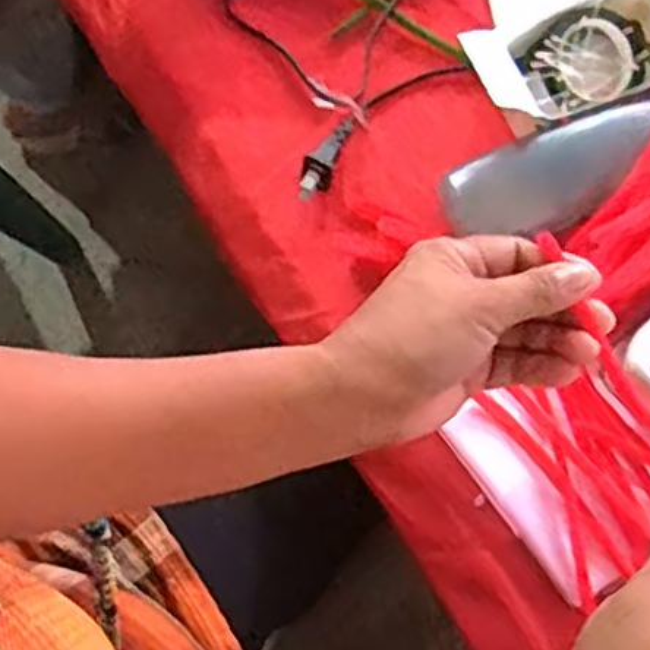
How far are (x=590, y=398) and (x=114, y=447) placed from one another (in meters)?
0.261

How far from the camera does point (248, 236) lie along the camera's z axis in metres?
0.526

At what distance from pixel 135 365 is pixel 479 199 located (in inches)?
9.04

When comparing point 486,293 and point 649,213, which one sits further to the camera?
point 649,213

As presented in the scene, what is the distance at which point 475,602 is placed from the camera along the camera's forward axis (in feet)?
1.572

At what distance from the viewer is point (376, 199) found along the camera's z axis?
53.1cm

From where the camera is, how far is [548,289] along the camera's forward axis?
38.4cm

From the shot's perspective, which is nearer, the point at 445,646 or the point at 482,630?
the point at 482,630

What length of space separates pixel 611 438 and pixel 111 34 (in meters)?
0.387

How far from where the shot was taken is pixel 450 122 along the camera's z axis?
0.543 meters

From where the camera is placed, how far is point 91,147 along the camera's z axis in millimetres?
1121

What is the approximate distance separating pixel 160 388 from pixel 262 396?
42mm

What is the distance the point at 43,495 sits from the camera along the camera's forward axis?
1.227 ft

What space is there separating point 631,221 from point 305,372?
0.713ft

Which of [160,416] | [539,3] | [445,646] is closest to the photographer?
[160,416]

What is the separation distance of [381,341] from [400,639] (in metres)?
0.680

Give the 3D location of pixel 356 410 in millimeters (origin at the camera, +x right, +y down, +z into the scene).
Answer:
(13, 36, 373)

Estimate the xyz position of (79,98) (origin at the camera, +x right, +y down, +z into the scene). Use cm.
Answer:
(-28.8, -26.5, 107.2)

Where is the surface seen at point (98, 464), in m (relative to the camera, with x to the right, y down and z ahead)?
(-0.093, 0.058, 0.369)

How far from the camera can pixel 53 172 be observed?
113.4cm

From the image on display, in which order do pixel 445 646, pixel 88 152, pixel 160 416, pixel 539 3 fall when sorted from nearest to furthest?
pixel 160 416, pixel 539 3, pixel 445 646, pixel 88 152

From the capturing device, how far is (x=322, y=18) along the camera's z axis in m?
0.566

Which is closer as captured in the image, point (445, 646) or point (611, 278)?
point (611, 278)
